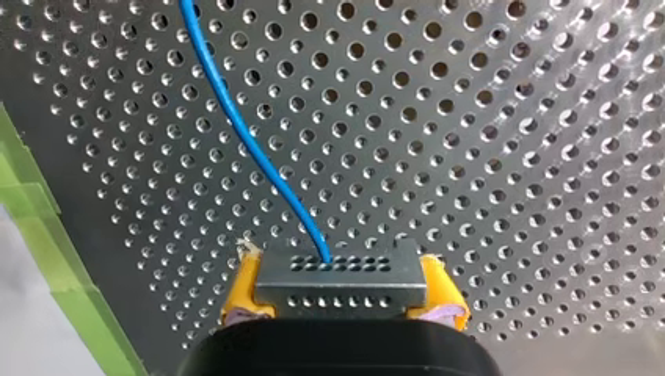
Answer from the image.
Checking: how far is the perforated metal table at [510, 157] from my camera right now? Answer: around 26.4 cm
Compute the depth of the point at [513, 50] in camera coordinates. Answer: around 24.1 cm
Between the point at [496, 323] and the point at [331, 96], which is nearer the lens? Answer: the point at [331, 96]
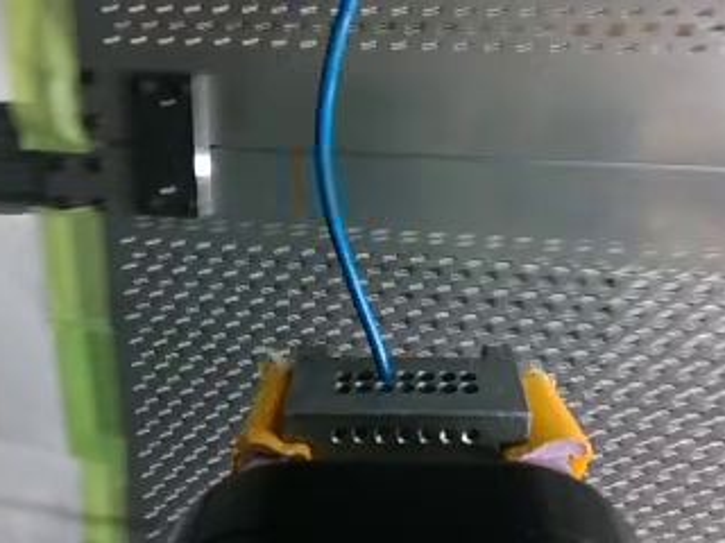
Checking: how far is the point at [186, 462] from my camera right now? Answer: around 56.8 cm
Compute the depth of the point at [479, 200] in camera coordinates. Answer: around 45.7 cm
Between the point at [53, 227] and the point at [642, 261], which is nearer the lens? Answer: the point at [642, 261]
